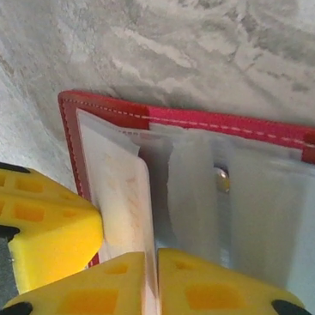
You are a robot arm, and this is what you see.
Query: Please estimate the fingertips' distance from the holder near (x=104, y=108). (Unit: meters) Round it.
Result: 0.05
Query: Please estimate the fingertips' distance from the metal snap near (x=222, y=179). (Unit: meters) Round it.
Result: 0.03
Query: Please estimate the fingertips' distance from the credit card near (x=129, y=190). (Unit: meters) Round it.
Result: 0.02
